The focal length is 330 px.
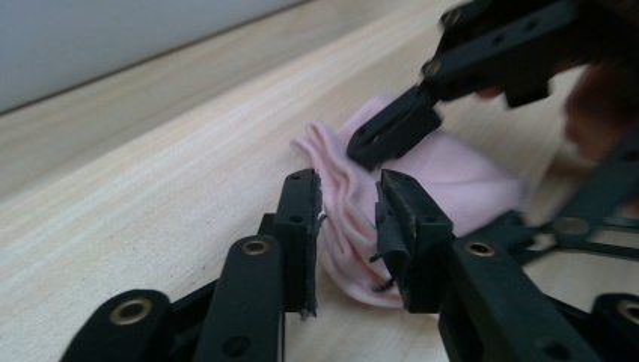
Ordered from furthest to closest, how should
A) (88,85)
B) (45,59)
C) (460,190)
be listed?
(88,85)
(45,59)
(460,190)

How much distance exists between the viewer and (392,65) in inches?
8.53

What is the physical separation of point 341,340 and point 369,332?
11 millimetres

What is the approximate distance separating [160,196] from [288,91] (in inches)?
3.51

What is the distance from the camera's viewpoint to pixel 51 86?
0.147m

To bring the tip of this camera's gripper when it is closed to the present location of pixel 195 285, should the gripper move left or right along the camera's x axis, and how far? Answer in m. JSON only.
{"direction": "left", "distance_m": 0.055}

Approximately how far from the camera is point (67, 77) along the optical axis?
0.489 feet

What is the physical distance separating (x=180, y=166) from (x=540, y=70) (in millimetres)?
152

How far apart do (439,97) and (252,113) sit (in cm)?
9.1

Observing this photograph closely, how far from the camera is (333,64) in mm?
205

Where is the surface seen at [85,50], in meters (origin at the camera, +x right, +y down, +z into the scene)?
(-0.106, -0.059, 0.147)

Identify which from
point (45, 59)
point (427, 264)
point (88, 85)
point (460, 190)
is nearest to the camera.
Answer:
point (427, 264)

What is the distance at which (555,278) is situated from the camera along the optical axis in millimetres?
150

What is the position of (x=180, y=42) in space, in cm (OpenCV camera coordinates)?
(-7.8, -7.7, 18.1)

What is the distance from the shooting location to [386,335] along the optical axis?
0.122 metres

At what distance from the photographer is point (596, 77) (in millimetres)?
135

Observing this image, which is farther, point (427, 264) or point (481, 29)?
point (481, 29)

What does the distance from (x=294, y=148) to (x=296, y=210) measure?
0.295ft

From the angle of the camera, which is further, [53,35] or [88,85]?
[88,85]

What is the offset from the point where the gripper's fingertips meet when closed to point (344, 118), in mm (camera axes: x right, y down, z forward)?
(4, -42, 67)

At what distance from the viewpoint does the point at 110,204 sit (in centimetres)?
12.9

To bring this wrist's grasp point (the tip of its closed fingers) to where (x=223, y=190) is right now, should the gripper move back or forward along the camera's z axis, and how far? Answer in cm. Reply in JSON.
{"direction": "forward", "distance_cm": 2.8}

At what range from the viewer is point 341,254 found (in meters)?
0.113

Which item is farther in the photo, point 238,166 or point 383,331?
point 238,166

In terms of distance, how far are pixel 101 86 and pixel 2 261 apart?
0.291 feet

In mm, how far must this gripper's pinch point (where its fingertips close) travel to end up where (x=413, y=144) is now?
46

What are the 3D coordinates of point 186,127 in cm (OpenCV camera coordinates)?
(-6.4, -2.6, 15.6)
